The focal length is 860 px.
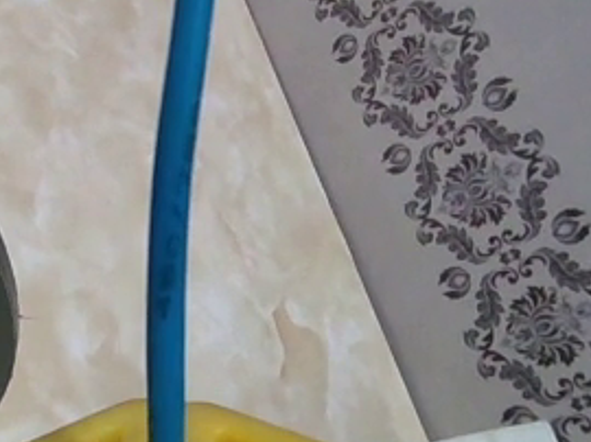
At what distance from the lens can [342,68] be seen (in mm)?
418

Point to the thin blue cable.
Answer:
[187, 90]

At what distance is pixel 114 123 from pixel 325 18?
0.425ft

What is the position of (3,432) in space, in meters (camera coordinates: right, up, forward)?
(-0.089, -0.065, 0.261)

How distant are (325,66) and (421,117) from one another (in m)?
0.059

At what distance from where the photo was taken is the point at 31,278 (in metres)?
0.291

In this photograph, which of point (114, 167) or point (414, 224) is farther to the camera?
point (414, 224)

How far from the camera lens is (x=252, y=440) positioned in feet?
0.274

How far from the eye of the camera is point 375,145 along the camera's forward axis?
1.340ft

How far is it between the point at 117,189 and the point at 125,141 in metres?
0.025

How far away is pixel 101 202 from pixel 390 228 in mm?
141

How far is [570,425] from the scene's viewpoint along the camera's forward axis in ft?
1.177

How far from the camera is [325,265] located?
0.400 m

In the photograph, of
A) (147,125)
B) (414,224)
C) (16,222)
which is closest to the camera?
(16,222)

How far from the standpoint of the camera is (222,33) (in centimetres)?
42.7

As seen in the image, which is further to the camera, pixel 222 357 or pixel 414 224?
pixel 414 224

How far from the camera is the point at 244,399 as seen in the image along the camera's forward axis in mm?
333

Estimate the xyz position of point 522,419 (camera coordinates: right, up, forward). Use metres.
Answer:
(0.088, -0.077, 0.372)
